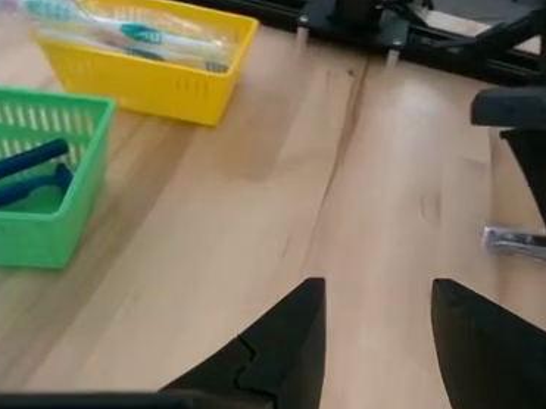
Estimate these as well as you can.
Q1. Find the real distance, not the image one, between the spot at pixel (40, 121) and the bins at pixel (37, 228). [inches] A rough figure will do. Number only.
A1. 4

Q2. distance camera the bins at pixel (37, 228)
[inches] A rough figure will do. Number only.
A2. 10

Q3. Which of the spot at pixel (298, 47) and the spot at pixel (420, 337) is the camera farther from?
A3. spot at pixel (298, 47)

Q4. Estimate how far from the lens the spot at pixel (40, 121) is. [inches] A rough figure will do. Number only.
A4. 13

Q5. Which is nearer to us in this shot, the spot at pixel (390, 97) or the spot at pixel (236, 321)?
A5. spot at pixel (236, 321)

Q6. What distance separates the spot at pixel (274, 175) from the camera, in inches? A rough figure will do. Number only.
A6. 15

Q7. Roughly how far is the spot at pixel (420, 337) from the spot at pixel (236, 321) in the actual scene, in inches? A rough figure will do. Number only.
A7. 4

